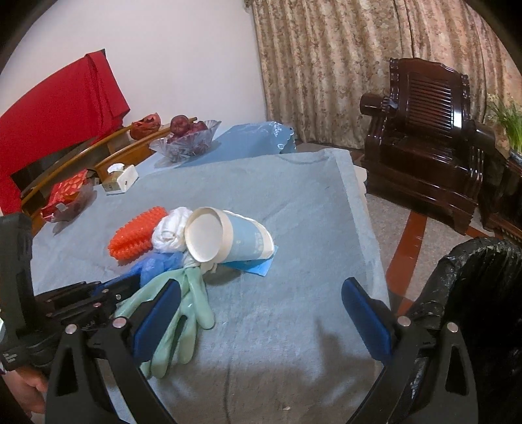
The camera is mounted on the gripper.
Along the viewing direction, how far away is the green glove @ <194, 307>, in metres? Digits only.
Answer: 0.16
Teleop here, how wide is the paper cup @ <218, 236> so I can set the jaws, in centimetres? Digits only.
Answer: 5
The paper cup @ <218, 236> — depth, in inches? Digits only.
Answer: 7
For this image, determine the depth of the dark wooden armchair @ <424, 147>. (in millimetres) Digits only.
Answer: 837
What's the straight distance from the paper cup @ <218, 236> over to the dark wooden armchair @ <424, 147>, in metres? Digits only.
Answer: 1.30
